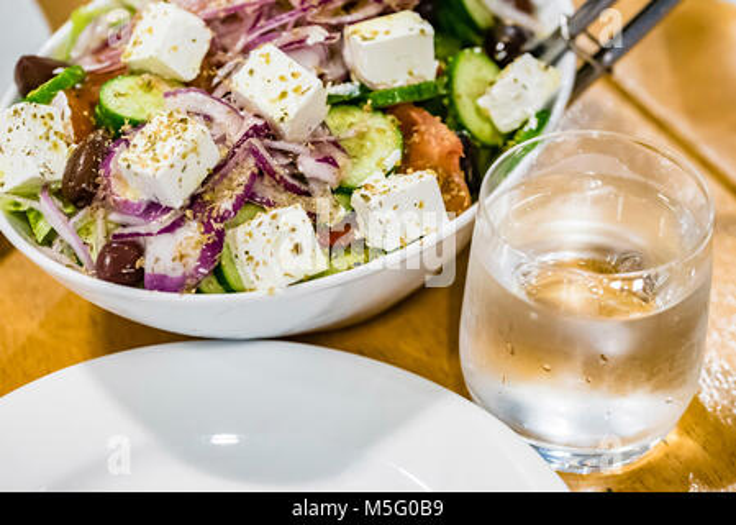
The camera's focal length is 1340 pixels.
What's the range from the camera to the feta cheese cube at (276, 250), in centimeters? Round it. 43 cm
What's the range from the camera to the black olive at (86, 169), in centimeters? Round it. 46 cm
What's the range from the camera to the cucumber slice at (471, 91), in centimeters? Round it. 49 cm
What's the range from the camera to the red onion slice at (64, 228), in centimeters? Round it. 46 cm
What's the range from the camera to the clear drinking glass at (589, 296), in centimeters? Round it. 39 cm
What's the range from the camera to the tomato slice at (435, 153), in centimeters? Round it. 47 cm
